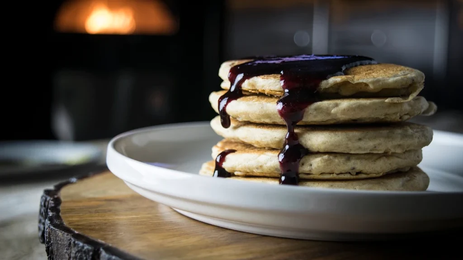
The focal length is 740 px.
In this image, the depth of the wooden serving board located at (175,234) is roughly thirty-five centimetres.
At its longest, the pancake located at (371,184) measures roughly twelve centimetres.
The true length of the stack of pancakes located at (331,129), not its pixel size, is eleven centimetres.
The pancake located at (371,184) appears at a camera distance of thirty-eight centimetres.
